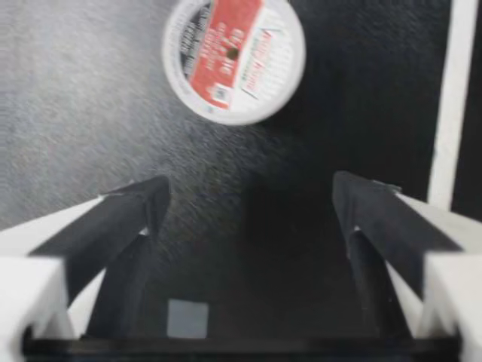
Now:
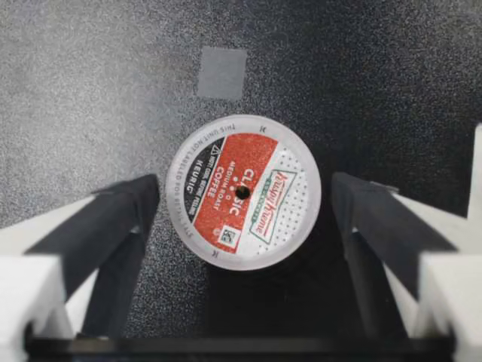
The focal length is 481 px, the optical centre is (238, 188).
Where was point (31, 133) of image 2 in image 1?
[31, 11]
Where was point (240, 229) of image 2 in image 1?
[232, 87]
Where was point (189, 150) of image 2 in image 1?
[181, 13]
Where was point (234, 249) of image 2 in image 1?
[227, 105]
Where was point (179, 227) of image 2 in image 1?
[177, 86]
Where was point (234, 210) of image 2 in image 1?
[225, 69]
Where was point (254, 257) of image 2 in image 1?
[245, 112]
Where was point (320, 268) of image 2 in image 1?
[308, 128]
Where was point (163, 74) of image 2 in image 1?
out of view
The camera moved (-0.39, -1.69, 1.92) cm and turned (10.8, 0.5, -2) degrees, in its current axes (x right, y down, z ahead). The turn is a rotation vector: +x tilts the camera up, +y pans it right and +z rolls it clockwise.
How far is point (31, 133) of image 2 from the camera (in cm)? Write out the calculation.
In image 1: (31, 11)
Lens distortion: small
With the camera's turn undone = (31, 11) rotated by (-10.8, -0.5, 2) degrees = (41, 101)
Shift in y = 101 - 133 = -32 px
Pixels from centre = 101 - 188 = -87 px
Depth = (focal length * move down - pixels from centre * move ahead) / shift = (481 * (-1.69) - (-87) * 1.92) / (-32) = (-812.89 - (-167.04)) / (-32) = -645.85 / (-32) = 20.2 cm
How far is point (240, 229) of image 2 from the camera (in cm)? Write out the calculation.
In image 1: (232, 87)
Lens distortion: small
With the camera's turn undone = (232, 87) rotated by (-10.8, -0.5, 2) degrees = (230, 179)
Shift in y = 179 - 229 = -50 px
Pixels from centre = 179 - 188 = -9 px
Depth = (focal length * move down - pixels from centre * move ahead) / shift = (481 * (-1.69) - (-9) * 1.92) / (-50) = (-812.89 - (-17.28)) / (-50) = -795.61 / (-50) = 15.9 cm
